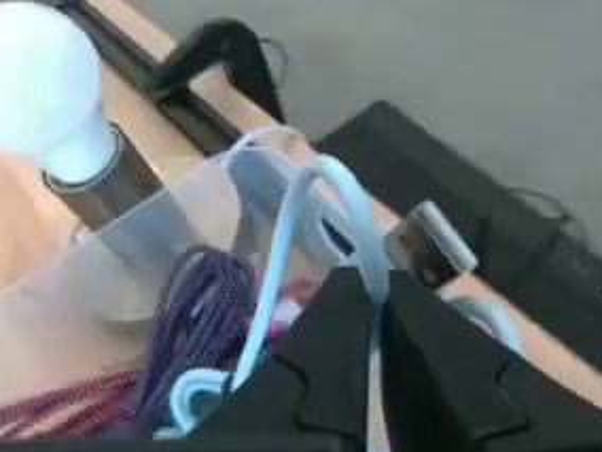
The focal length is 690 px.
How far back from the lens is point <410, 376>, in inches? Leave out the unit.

3.2

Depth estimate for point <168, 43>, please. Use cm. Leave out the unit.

44.8

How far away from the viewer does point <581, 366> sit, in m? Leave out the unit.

0.253

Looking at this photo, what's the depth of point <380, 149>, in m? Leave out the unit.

0.899

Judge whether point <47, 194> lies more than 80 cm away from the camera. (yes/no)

no

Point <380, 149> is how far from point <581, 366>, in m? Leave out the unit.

0.664

